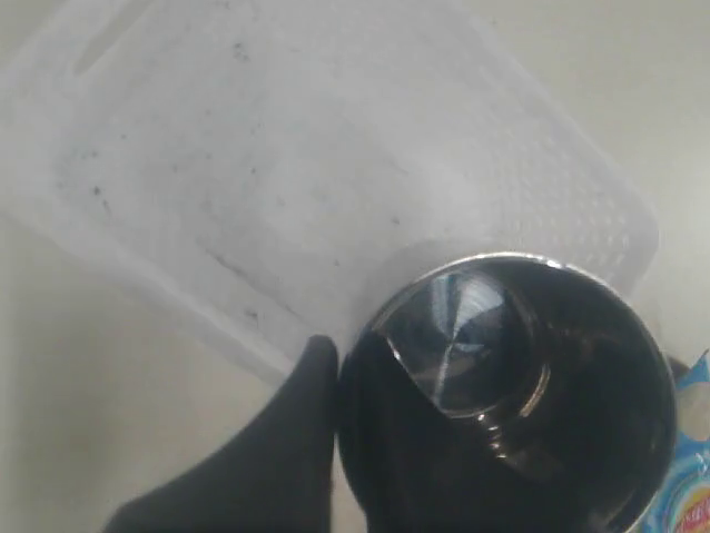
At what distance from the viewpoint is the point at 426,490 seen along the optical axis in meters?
0.06

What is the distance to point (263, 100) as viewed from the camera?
276 millimetres

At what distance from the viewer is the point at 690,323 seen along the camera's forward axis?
0.40 meters

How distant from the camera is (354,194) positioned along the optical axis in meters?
0.29

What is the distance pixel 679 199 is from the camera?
0.40 m

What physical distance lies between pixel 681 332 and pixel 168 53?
38.2cm

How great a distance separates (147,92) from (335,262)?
126mm

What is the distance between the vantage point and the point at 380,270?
298mm

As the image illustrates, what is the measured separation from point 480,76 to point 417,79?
0.04 meters

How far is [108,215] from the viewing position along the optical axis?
0.26 meters

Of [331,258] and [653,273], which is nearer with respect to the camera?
[331,258]

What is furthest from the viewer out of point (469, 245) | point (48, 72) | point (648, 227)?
point (648, 227)

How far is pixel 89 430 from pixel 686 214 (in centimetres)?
40.5

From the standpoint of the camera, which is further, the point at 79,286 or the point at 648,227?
the point at 648,227

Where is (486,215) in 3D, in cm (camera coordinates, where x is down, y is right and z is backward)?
(-3.0, 7.6, -31.5)

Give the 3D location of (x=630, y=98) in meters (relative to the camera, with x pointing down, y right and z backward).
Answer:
(-0.117, 0.192, -0.381)

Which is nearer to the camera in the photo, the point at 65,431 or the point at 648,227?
the point at 65,431

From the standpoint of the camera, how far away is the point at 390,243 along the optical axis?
11.74 inches

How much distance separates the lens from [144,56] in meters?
0.27

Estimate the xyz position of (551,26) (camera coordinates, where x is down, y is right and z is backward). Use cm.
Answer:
(-15.2, 12.4, -34.3)

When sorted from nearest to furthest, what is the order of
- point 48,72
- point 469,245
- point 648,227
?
1. point 48,72
2. point 469,245
3. point 648,227

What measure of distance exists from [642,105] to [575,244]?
12.5 cm

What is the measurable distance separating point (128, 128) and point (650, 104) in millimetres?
346
